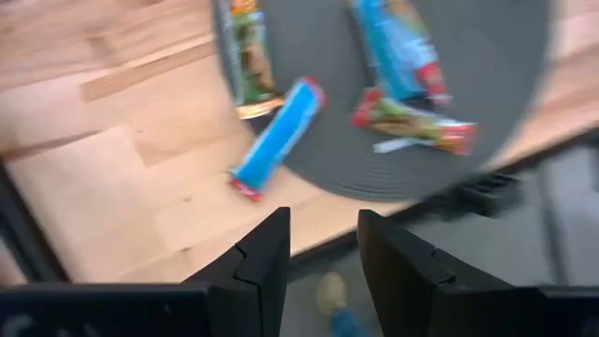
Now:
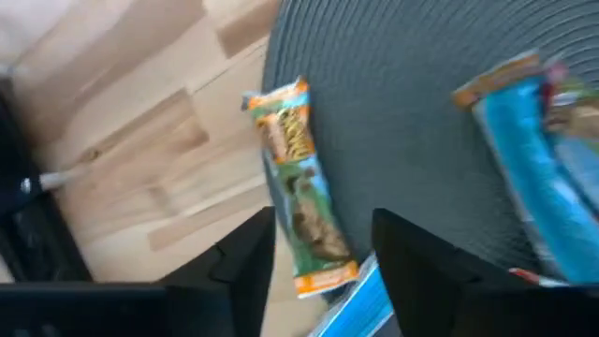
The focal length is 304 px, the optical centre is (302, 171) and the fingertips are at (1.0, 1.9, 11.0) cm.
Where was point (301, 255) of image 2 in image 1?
[246, 85]
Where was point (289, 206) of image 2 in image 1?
[237, 49]
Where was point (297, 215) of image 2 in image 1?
[245, 54]
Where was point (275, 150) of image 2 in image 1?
[234, 2]
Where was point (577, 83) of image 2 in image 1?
out of view
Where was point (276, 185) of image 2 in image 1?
[227, 34]
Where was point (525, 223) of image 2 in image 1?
[374, 66]
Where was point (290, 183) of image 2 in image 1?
[241, 30]
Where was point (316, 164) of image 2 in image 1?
[261, 16]
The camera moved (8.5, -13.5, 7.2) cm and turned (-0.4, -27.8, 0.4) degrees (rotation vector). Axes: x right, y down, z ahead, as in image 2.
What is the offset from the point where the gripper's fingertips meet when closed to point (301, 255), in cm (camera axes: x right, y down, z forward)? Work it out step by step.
In image 1: (246, 85)
Lens distortion: small
Corrected for the turn = (246, 85) rotated by (0.4, 27.8, -0.4) degrees = (396, 80)
Shift in y = 80 - 255 = -175 px
Pixels from centre = 80 - 171 = -91 px
Depth = (focal length × move down - pixels from centre × move ahead) / shift = (304 × (-13.5) - (-91) × 7.2) / (-175) = (-4104 - (-655.2)) / (-175) = -3448.8 / (-175) = 19.7 cm
Right of the camera = (x - centre x) × depth / focal length = (301 - 302) × 19.7 / 304 = -0.1 cm
Down from the camera = (y - centre y) × depth / focal length = (255 - 171) × 19.7 / 304 = 5.4 cm
Offset = (right, down, depth) - fingertips = (-0.1, 5.4, 19.7) - (1.0, 1.9, 11.0) = (-1.1, 3.5, 8.7) cm
If I closed now, would that point be between the fingertips? no
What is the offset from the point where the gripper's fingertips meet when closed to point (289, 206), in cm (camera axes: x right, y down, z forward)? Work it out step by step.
In image 1: (237, 49)
Lens distortion: small
Corrected for the turn = (237, 49) rotated by (0.4, 27.8, -0.4) degrees = (387, 45)
Shift in y = 45 - 206 = -161 px
Pixels from centre = 45 - 171 = -126 px
Depth = (focal length × move down - pixels from centre × move ahead) / shift = (304 × (-13.5) - (-126) × 7.2) / (-161) = (-4104 - (-907.2)) / (-161) = -3196.8 / (-161) = 19.9 cm
Right of the camera = (x - centre x) × depth / focal length = (289 - 302) × 19.9 / 304 = -0.9 cm
Down from the camera = (y - centre y) × depth / focal length = (206 - 171) × 19.9 / 304 = 2.3 cm
Offset = (right, down, depth) - fingertips = (-0.9, 2.3, 19.9) - (1.0, 1.9, 11.0) = (-1.9, 0.4, 8.9) cm
If I closed now, would that point be between the fingertips? no
